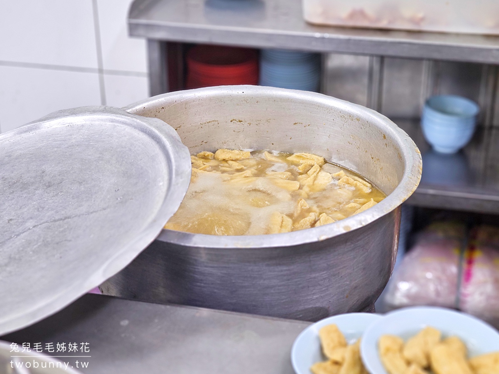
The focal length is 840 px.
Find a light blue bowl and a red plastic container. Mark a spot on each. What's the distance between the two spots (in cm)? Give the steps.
Light blue bowl: at (448, 122), depth: about 181.6 cm
Red plastic container: at (221, 66), depth: about 192.6 cm
Gap in the image plane: about 51.6 cm
Depth gap = 192.6 - 181.6 = 11.0 cm
Distance = sqrt(gap in the image plane^2 + depth gap^2) = sqrt(51.6^2 + 11.0^2) = 52.8 cm
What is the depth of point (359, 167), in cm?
131.1
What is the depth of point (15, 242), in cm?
102.5
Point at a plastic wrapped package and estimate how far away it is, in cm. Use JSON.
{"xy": [429, 268], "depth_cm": 195.3}
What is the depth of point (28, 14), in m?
2.10
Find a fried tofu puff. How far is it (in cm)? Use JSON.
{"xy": [421, 346], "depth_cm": 92.0}
